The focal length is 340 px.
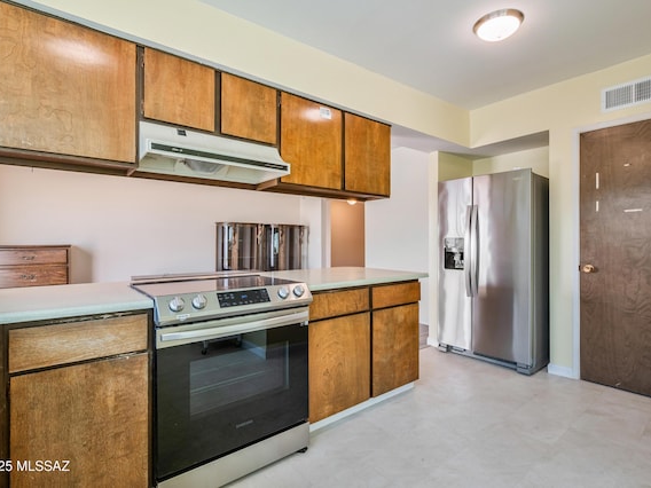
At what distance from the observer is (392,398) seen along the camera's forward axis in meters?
2.66

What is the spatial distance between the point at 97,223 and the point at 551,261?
5623mm

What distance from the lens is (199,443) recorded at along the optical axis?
1.65 m

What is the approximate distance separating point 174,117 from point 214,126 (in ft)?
0.77

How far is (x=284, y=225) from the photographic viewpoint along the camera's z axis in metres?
6.51

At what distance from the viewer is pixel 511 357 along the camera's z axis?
3.15 meters

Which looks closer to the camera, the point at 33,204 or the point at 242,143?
the point at 242,143

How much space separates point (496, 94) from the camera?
330 centimetres

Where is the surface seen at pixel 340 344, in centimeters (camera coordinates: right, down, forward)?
(11, 67, 228)

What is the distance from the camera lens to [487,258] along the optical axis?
332 centimetres

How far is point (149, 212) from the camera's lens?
17.4 ft

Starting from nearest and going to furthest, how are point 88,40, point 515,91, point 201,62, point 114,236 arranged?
point 88,40, point 201,62, point 515,91, point 114,236

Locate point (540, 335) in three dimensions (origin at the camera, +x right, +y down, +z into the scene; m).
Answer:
(2.04, 0.86, 3.18)

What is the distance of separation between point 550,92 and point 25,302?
13.4 ft

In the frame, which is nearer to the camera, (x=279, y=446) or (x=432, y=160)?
(x=279, y=446)

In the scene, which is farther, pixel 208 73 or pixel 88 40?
pixel 208 73

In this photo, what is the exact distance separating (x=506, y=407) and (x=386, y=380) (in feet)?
2.91

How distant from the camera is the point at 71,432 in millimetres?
1409

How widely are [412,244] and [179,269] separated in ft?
12.0

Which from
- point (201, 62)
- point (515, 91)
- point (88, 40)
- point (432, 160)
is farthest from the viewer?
point (432, 160)

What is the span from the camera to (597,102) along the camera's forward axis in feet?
9.34

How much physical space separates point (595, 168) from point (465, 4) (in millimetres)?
1872

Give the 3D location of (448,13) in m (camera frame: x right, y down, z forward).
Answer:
(0.77, -1.44, 2.12)
